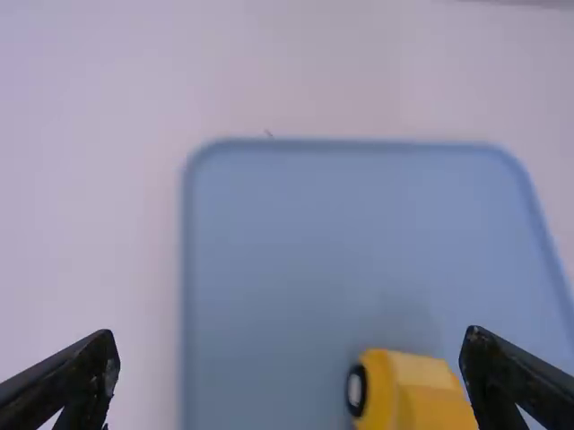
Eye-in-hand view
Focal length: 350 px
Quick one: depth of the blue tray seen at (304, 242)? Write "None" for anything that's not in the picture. Depth: 0.238 metres.
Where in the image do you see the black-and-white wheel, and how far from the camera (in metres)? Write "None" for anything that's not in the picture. (357, 391), 0.193 metres
